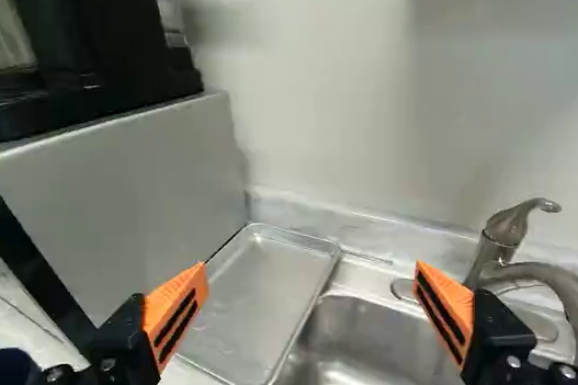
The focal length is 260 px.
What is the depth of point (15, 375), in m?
0.241
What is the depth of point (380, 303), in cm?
47.5
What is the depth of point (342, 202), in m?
0.576
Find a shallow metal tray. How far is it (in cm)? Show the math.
Pixel: (268, 275)
Edges: (213, 375), (288, 231)
Size in the image = √((288 − 213)² + (375 − 231)²) = 162 px
Physical size ≈ 31.9 cm
Distance from the camera = focal length × physical size ÷ size in the image = 260 × 31.9 ÷ 162 = 51.2 cm
